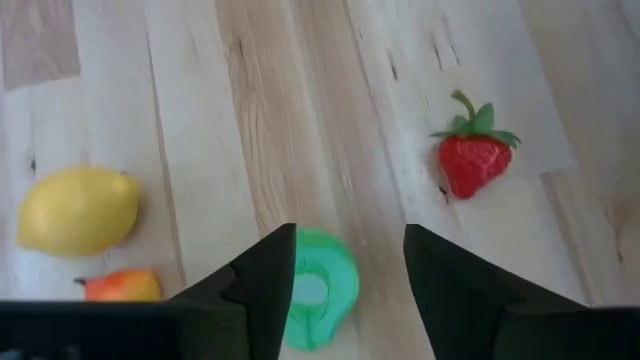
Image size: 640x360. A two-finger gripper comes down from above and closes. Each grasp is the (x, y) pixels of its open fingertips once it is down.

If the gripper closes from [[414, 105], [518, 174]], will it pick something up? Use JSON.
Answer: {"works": true}

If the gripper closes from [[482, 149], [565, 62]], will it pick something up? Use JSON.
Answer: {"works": false, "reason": "finger_hits_object"}

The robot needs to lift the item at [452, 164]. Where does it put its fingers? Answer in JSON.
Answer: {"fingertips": [[415, 199], [496, 104]]}

